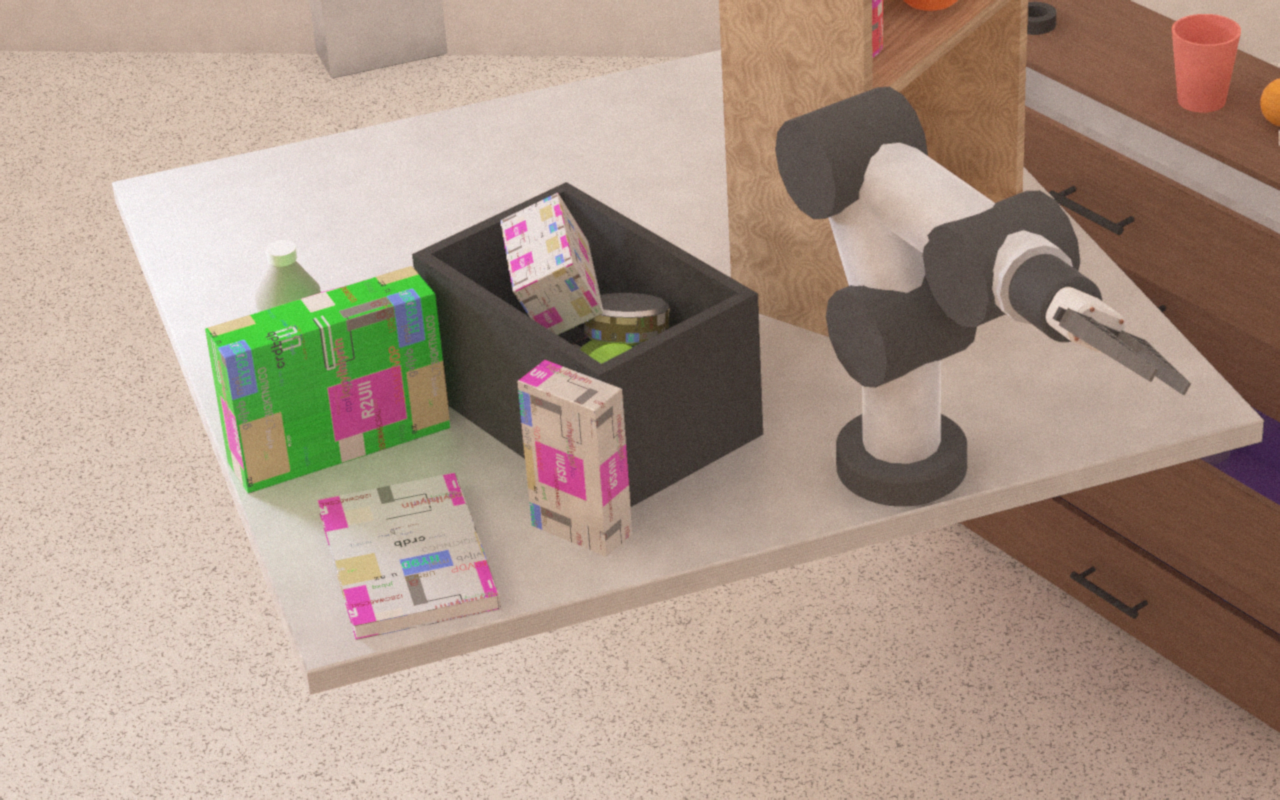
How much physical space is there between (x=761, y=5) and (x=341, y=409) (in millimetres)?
580

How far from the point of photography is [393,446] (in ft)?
9.397

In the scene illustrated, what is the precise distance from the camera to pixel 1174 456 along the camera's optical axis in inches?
110.60

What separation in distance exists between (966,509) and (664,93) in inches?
34.81

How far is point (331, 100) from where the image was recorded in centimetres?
519.2

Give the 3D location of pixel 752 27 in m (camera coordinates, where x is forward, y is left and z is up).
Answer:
(2.828, -0.113, 0.373)

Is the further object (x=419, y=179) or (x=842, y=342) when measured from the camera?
(x=419, y=179)

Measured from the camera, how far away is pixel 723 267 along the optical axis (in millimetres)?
3108

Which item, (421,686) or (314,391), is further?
(421,686)

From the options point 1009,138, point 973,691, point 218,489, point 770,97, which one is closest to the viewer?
point 770,97

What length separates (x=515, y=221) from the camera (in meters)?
2.844

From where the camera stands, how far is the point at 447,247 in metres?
2.854

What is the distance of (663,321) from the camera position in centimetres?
281.0

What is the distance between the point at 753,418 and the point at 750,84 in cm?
34.2

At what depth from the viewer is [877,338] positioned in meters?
2.627

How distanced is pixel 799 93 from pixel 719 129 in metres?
0.527

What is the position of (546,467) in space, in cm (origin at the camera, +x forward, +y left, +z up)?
(268.4, 8.9, -6.4)
